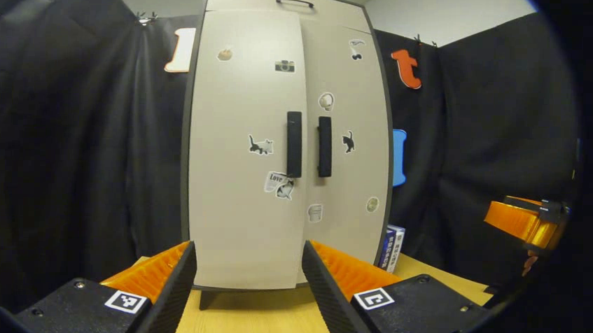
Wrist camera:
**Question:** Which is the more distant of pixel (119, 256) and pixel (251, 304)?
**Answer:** Pixel (119, 256).

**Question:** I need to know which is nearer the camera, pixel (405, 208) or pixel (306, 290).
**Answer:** Pixel (306, 290).

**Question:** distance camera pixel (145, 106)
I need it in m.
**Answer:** 0.817 m.

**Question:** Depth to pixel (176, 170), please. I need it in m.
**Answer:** 0.898 m.

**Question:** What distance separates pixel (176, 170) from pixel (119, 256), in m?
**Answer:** 0.568 m.

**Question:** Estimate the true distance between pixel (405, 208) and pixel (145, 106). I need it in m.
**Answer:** 1.407 m.

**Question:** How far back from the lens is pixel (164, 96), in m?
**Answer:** 0.848 m.

